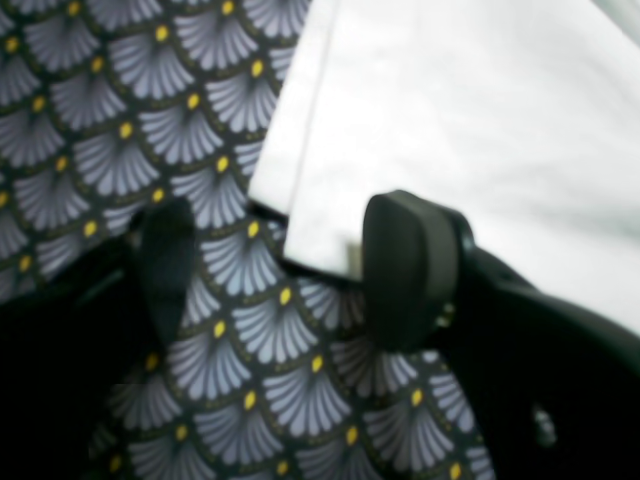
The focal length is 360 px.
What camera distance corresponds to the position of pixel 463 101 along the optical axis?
0.489 feet

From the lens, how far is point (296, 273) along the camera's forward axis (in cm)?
13.7

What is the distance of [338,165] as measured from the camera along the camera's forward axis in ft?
0.46

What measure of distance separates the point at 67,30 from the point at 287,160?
0.10 meters

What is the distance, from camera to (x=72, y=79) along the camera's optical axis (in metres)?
0.14

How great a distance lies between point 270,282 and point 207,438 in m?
0.06

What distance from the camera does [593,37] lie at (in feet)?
0.50

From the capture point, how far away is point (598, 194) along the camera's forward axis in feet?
0.48

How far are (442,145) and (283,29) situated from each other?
7.8cm

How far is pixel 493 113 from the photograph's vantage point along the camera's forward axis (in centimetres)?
14.9

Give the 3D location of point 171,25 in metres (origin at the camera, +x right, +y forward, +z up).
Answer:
(-0.059, 0.140, 0.086)

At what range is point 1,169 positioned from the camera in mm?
130

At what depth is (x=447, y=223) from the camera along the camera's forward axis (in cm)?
8.2

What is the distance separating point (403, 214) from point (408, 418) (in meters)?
0.09

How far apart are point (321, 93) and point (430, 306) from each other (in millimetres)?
96

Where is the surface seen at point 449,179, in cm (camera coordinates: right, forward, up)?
(5.0, 14.7, 2.4)

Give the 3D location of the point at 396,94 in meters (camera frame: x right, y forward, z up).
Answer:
(0.030, 0.146, 0.057)

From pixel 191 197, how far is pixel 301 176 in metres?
0.04
